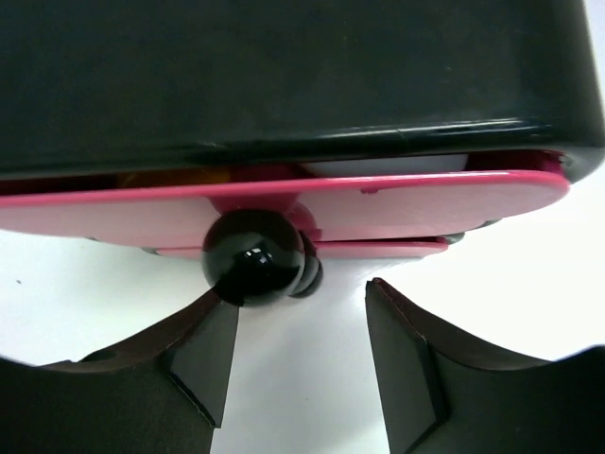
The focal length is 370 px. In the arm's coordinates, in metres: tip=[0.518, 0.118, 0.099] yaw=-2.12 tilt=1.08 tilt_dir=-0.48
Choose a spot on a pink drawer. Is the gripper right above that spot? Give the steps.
Pink drawer: pixel (285, 202)
Spot straight below the gripper: (302, 285)
Offset right in the picture ≈ 0.003 m
Offset up in the picture ≈ 0.018 m
Picture right, in the arm's axes = (cos(yaw), sin(yaw)) = (cos(-2.12), sin(-2.12)) = (-0.522, -0.853)
Picture up, in the arm's axes = (-sin(yaw), cos(yaw)) = (0.853, -0.522)
Move = offset right × picture right + offset up × picture up = 0.003 × (-0.522, -0.853) + 0.018 × (0.853, -0.522) = (0.014, -0.012) m
Goal = tip + move = (0.518, 0.118) + (0.014, -0.012) = (0.532, 0.106) m
Distance to move = √(0.014² + (-0.012)²) = 0.018 m
Lined up (within 0.02 m)? 0.018 < 0.02, so yes
